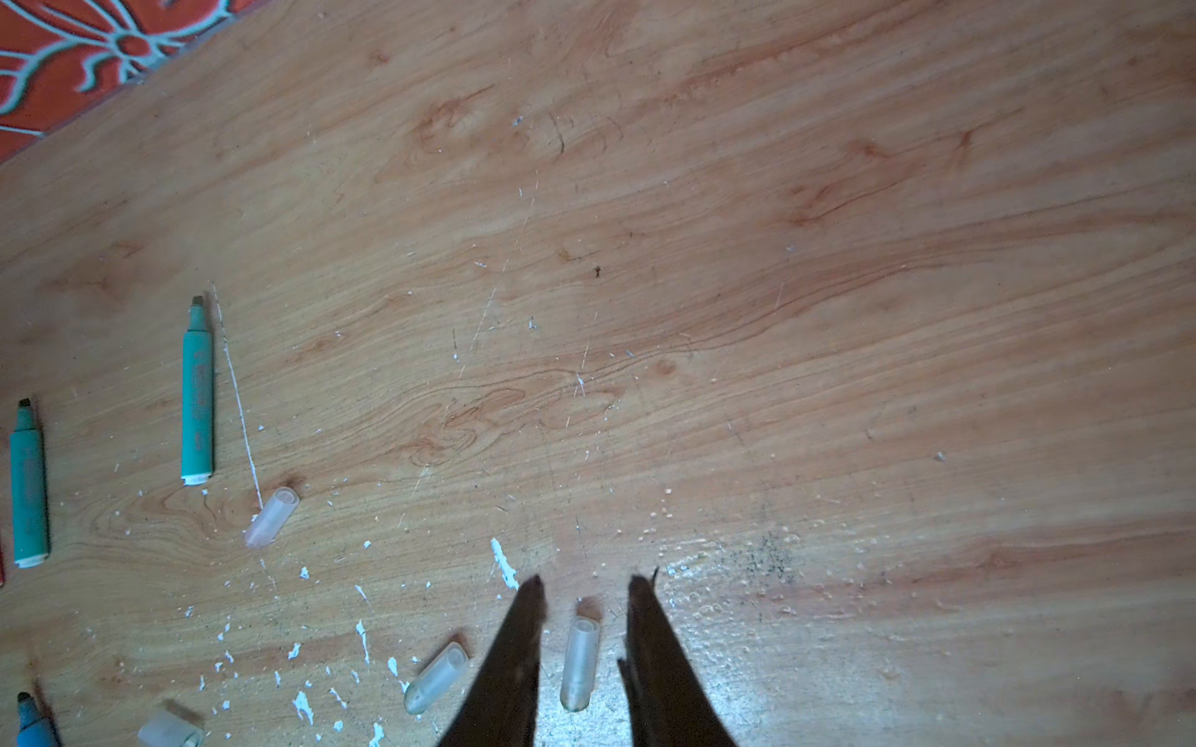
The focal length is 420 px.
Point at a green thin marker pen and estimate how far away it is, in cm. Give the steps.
Position in the image: (197, 340)
Endpoints: (196, 295), (196, 484)
Span in pixels = 484 − 295 = 189 px
Actual span ≈ 12.6 cm
Distance from the camera = focal length × actual span ÷ span in pixels = 420 × 12.6 ÷ 189 = 28.0 cm
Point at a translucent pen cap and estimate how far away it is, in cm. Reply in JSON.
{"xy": [583, 631], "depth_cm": 20.7}
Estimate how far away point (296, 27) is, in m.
0.314
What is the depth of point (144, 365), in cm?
32.2
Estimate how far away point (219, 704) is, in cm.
27.4
